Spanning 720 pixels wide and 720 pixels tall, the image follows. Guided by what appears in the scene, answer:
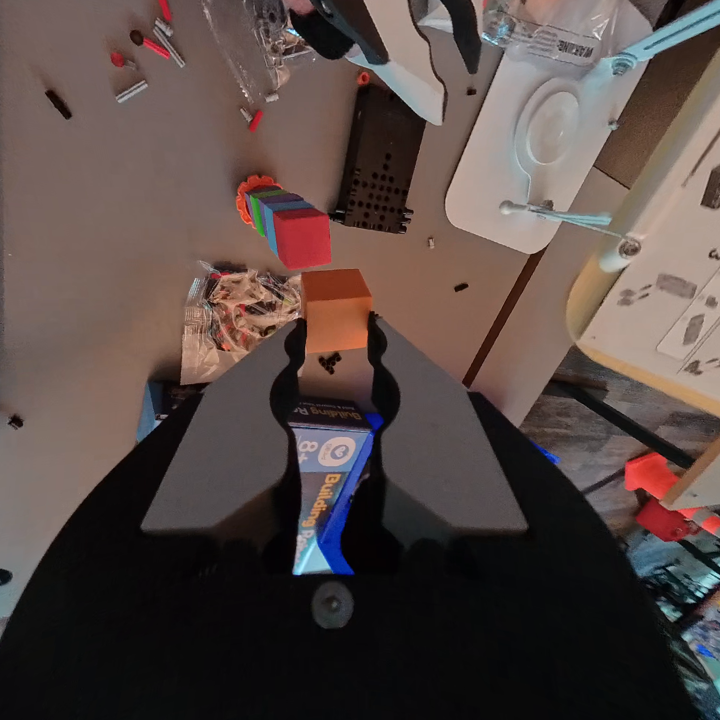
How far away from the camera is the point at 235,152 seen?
278 mm

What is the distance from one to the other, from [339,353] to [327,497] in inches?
7.13

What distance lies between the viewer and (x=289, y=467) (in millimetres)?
73

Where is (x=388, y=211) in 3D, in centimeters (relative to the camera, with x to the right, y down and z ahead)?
(2.4, -13.6, 32.9)

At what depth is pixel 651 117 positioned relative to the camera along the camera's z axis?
1.388ft

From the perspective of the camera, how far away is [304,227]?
7.01 inches

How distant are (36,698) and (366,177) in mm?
333

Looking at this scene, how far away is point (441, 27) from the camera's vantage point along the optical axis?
0.279 m

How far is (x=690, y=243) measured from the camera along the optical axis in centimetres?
24.5

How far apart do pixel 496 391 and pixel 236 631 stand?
1.845 feet

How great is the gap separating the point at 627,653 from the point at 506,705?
21 millimetres

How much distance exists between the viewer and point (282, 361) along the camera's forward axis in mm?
104

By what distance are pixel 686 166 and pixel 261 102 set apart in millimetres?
286

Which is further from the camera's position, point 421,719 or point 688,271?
point 688,271

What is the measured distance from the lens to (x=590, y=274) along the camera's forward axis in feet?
0.904

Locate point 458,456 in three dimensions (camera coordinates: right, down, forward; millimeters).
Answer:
(20, 20, 78)

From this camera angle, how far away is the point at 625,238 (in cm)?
24.6

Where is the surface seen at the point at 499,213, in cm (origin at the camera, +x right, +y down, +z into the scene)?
(14.9, -16.0, 40.2)

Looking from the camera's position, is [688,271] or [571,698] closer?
[571,698]

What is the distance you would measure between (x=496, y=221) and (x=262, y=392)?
0.393 metres

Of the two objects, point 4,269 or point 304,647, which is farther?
point 4,269
